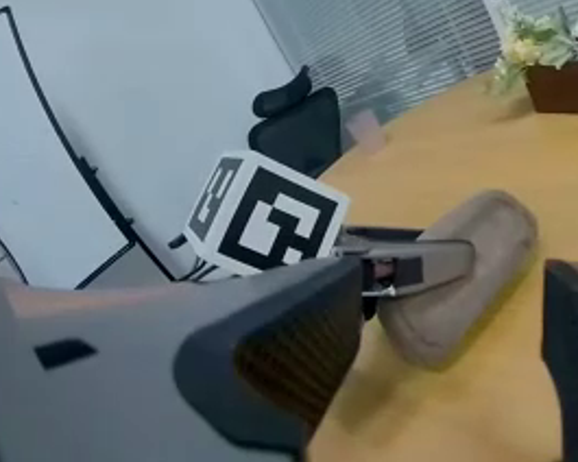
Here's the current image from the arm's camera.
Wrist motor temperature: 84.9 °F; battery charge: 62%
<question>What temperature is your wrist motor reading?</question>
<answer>84.9 °F</answer>
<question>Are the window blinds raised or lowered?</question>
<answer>The blinds are lowered over the window.</answer>
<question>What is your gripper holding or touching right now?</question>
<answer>A gripper with a marker cube on it is touching a soft, brownish-grey pouch-like object on the table.</answer>
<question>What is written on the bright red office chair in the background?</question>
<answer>The office chair is black rather than bright red, and no writing can be seen on it.</answer>
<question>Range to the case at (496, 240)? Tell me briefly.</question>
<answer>About 24.8 centimetres from the camera.</answer>
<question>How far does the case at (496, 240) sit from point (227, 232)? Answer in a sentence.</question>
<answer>It comes to 20.7 centimetres.</answer>
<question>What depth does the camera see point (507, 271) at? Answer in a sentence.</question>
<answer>Its depth is about 24.8 centimetres.</answer>
